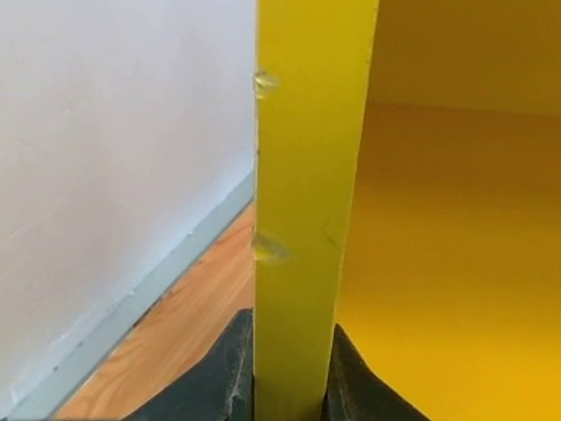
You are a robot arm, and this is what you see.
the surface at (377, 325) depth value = 7.4 inches
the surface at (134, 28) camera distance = 15.6 inches
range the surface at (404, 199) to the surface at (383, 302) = 2.1 inches
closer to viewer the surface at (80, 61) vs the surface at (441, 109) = the surface at (441, 109)
